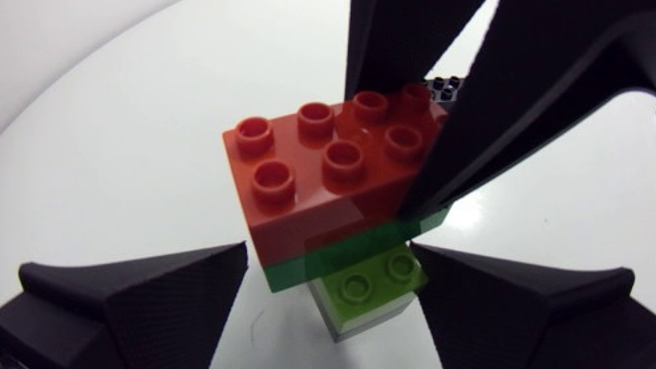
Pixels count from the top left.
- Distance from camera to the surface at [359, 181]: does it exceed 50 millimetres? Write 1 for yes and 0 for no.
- 1
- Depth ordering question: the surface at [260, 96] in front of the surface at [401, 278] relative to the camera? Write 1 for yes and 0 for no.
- 0
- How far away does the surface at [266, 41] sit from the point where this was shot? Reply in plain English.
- Looking through the camera, the surface at [266, 41] is about 323 millimetres away.
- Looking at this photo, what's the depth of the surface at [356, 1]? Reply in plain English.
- The surface at [356, 1] sits 72 millimetres from the camera.
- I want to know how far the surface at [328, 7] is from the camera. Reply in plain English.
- The camera depth at the surface at [328, 7] is 379 millimetres.
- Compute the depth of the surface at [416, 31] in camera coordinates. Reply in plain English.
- The camera sees the surface at [416, 31] at a depth of 77 millimetres.
